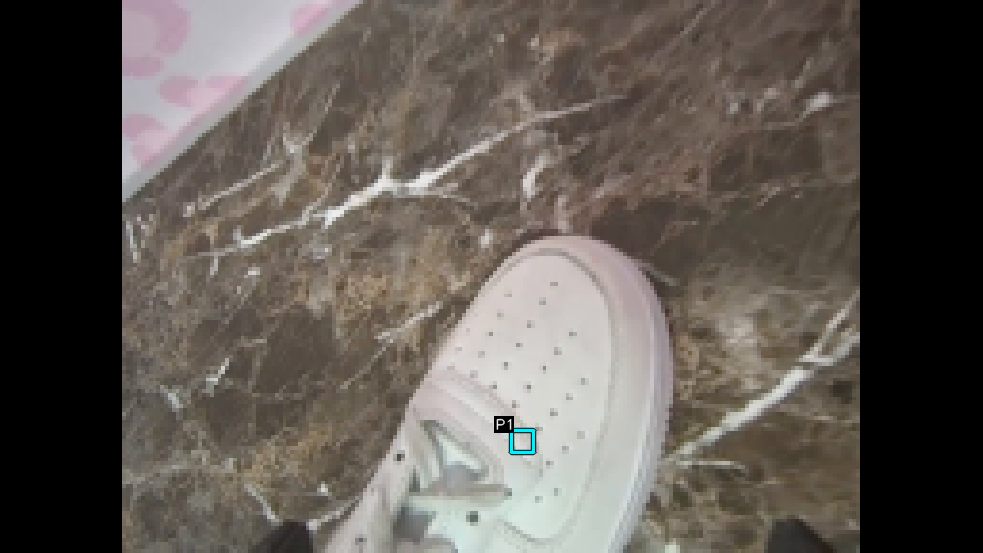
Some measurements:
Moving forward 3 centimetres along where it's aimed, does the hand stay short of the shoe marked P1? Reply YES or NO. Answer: YES
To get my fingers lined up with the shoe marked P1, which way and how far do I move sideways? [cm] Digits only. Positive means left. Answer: 0.4
